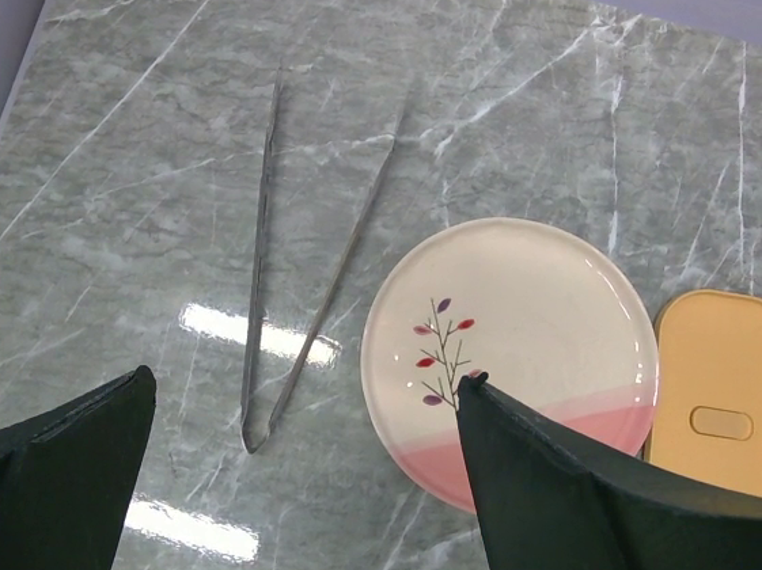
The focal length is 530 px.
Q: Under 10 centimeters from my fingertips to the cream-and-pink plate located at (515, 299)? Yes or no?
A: No
